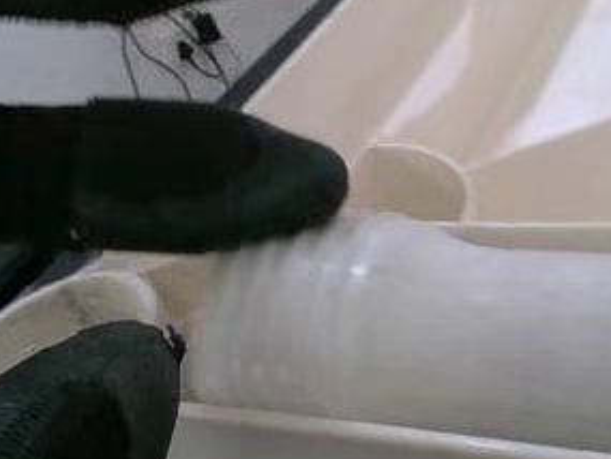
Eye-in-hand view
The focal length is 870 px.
distance from camera to the spot at 121,5 ... 0.081 m
d(the corner socket near 35,322, the spot at 453,39) ... 0.175 m
camera distance difference the corner socket near 35,322 vs the spot at 453,322 ... 0.055 m
the spot at 453,39 observed depth ... 0.298 m
dist the spot at 121,5 to the spot at 464,131 ... 0.175 m
the spot at 140,378–the spot at 314,322 distance ... 0.056 m
